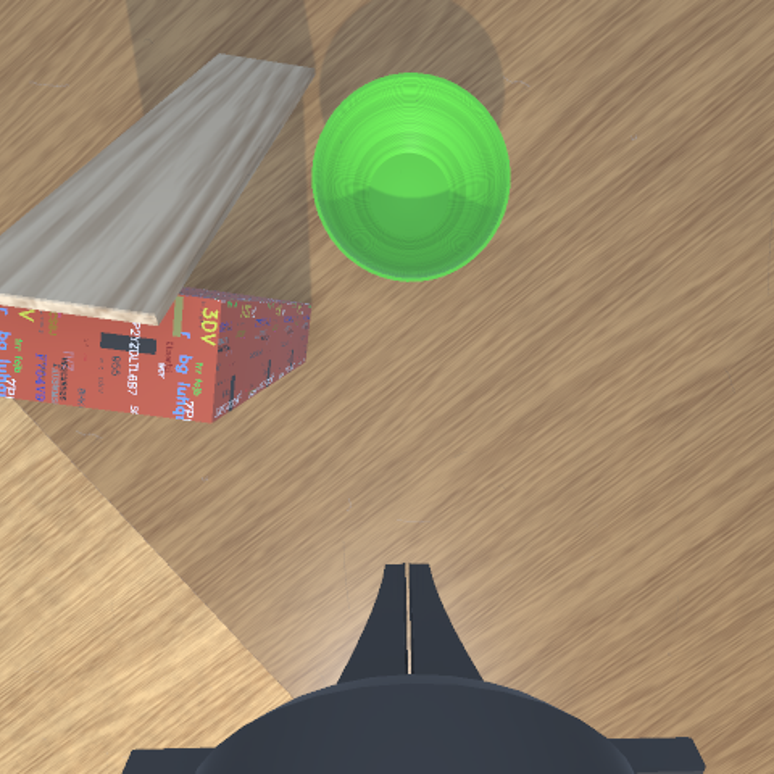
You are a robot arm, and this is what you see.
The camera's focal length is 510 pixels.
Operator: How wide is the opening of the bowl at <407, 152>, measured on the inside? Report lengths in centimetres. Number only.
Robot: 11
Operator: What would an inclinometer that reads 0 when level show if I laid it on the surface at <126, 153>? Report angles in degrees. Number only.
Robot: 53
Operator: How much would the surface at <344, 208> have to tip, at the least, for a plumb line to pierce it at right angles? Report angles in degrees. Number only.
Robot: 51
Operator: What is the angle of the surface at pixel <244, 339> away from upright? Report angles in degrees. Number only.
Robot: 0
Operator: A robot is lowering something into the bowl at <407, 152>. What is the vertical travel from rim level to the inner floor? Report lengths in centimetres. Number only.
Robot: 4
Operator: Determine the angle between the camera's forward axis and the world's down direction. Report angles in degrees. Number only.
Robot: 9
